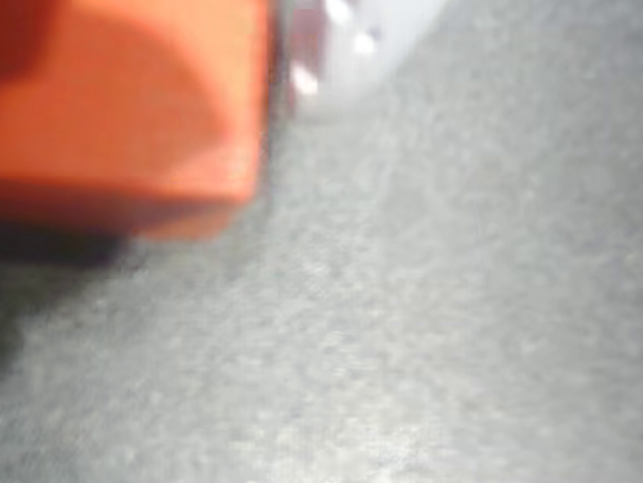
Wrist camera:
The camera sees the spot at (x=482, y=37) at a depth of twelve centimetres.
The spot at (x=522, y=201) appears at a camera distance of twelve centimetres.
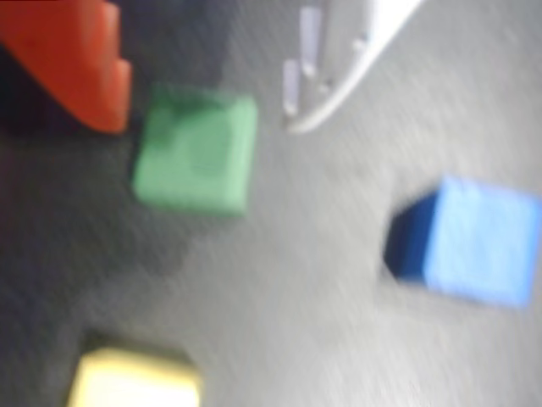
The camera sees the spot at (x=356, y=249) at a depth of thirteen centimetres.
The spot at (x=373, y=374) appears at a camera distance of thirteen centimetres.
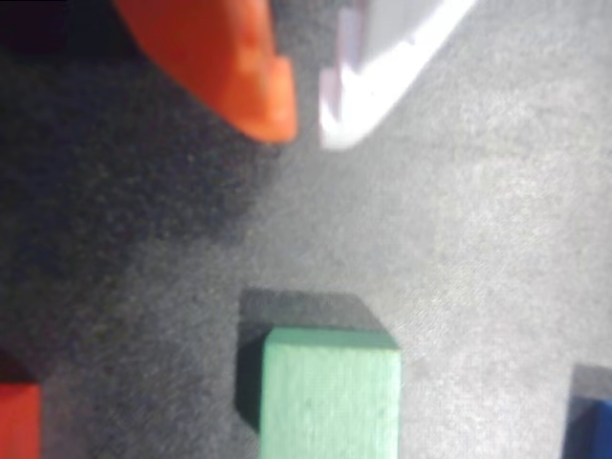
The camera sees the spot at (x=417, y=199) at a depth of sixteen centimetres.
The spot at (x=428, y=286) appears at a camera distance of sixteen centimetres.
